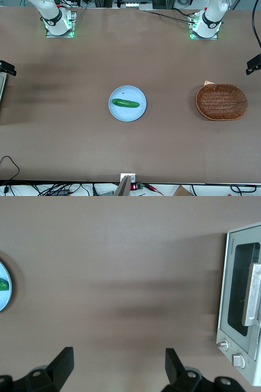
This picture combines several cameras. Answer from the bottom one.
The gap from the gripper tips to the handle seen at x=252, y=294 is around 0.31 metres.
